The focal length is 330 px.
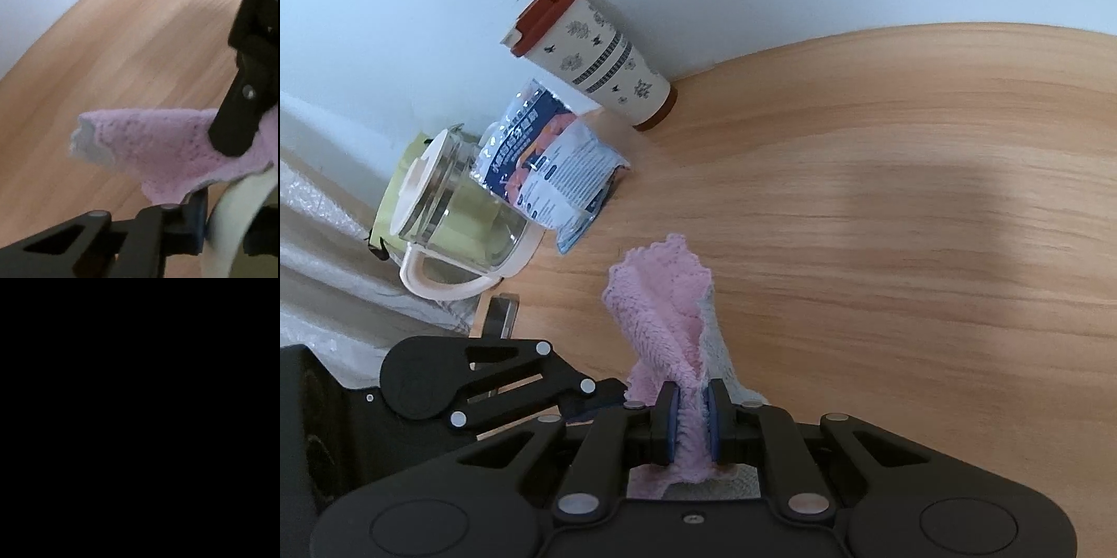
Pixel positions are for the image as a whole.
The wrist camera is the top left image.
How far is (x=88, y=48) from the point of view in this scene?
13.67 inches

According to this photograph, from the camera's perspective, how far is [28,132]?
0.333 m

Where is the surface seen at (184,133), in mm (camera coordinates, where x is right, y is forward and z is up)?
(20, 147, 3)

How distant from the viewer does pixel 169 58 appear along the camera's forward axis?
29.3 centimetres

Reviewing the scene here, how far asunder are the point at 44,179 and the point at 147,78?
0.435 ft

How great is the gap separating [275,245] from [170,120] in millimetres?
76

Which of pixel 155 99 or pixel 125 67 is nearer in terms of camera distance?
pixel 155 99

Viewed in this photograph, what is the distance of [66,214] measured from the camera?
0.272m

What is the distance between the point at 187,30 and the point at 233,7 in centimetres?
5.0

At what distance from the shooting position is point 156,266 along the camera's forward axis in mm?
71

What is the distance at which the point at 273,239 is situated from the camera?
8.9cm

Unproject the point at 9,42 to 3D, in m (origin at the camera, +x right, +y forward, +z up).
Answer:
(-0.166, 0.377, 0.112)

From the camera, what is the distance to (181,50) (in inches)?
11.47

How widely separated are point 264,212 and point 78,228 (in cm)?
5.6

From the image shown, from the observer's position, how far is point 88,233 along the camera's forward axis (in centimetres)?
8.7

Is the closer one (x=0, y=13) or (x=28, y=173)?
(x=28, y=173)
